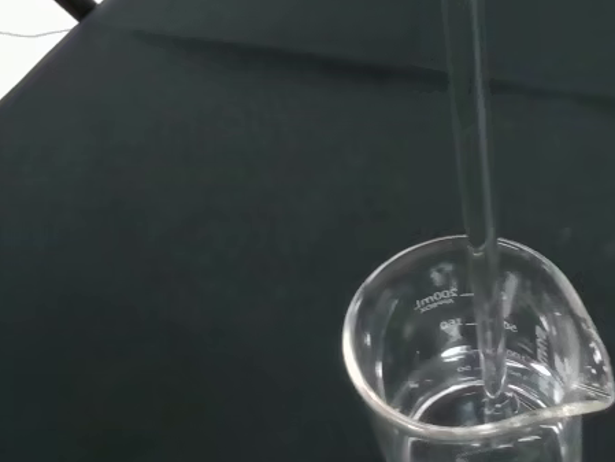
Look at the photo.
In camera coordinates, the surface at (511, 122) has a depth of 421 mm.
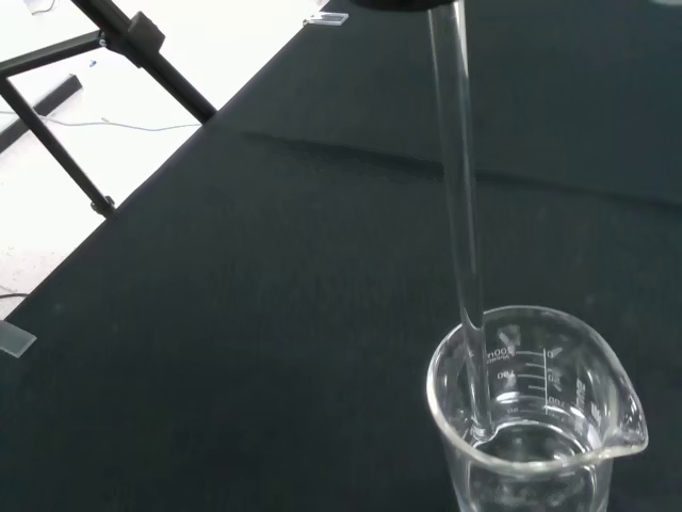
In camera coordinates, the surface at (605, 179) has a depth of 428 mm.
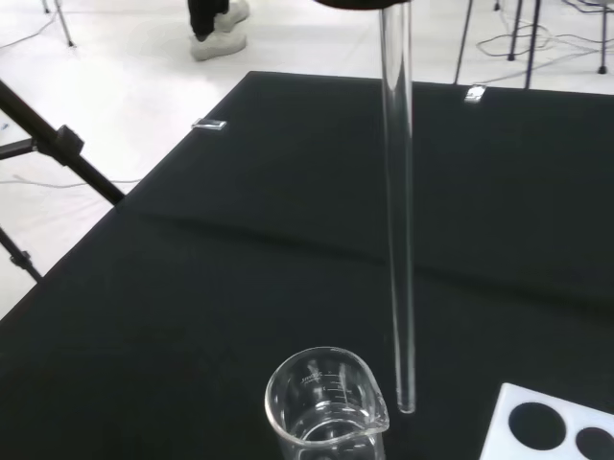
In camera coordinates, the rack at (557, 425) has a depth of 329 mm.
